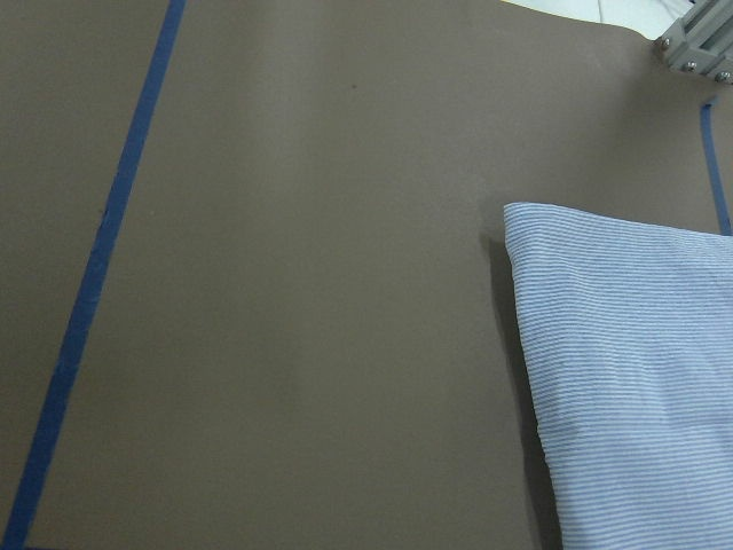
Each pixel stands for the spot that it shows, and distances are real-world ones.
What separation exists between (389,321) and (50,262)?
0.17m

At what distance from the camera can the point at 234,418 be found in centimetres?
25.6

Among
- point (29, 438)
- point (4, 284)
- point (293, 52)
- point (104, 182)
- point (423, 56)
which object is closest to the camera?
point (29, 438)

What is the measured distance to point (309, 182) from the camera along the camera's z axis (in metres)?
0.32

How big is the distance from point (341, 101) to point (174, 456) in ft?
0.76

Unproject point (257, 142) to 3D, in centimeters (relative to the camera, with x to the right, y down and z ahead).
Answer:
(-6.5, -8.1, 31.7)

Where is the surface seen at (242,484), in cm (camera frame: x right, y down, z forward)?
(-5.8, 9.5, 24.7)

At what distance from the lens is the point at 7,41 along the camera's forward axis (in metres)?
0.30

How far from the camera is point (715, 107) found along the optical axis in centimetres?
42.4

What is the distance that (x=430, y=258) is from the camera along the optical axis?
1.032 feet

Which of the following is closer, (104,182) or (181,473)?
(181,473)

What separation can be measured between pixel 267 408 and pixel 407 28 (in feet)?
0.92

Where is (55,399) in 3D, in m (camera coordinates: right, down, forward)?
(-0.142, 0.055, 0.242)

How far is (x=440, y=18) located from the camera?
1.284ft

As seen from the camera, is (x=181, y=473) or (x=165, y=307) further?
(x=165, y=307)

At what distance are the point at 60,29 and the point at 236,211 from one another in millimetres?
157

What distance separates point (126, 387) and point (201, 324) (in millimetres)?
45

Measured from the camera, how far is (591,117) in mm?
389

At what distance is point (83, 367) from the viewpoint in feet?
0.82

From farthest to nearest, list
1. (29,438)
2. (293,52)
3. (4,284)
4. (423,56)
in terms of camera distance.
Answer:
(423,56) → (293,52) → (4,284) → (29,438)

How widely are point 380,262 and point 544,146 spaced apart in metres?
0.15

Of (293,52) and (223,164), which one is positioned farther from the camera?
(293,52)

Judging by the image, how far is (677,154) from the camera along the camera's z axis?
394 millimetres
